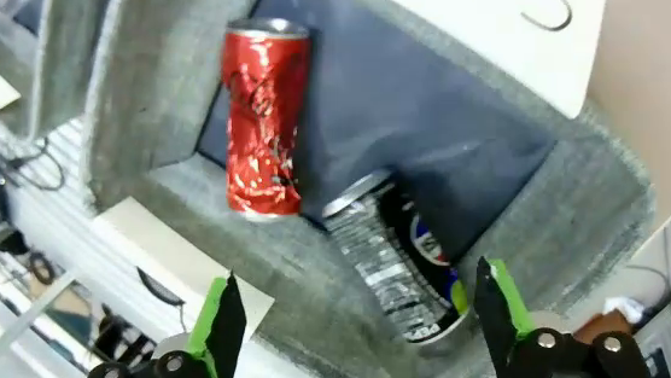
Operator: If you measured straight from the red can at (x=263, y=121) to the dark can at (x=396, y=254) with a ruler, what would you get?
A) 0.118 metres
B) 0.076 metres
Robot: A)
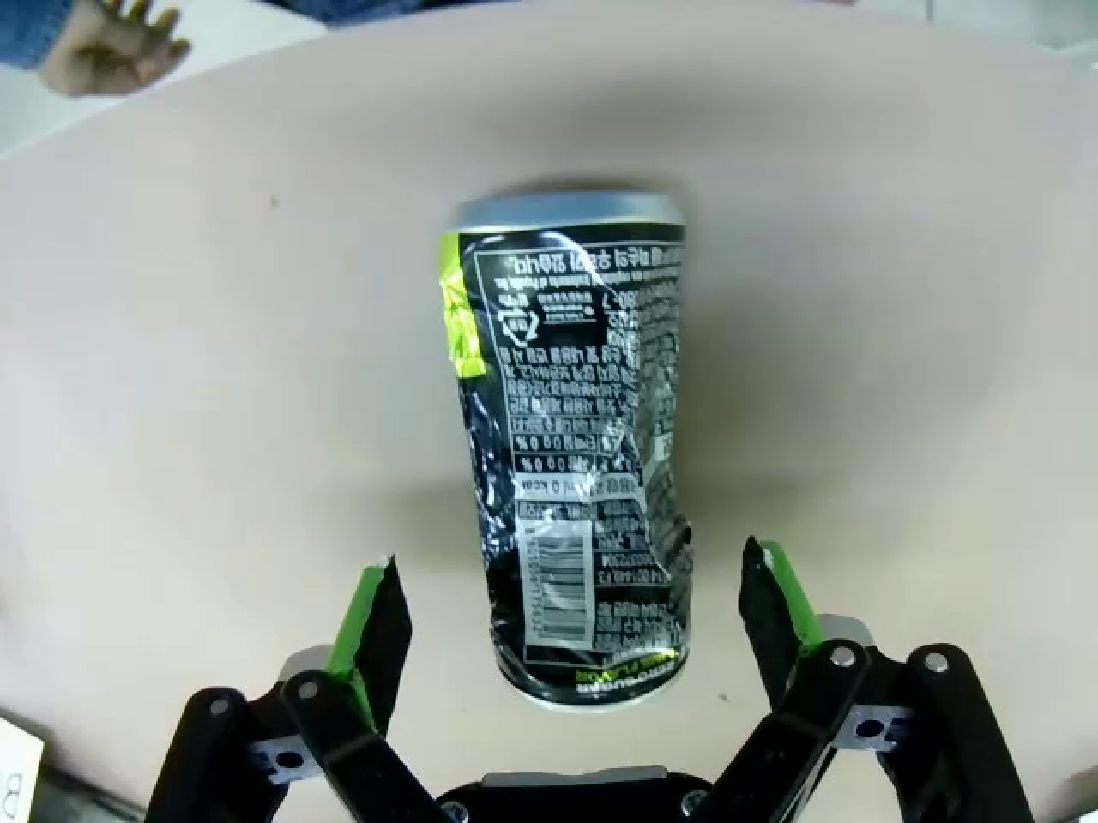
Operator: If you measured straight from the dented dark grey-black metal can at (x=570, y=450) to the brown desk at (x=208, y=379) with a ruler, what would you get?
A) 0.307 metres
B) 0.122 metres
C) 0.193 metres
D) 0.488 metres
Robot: B)
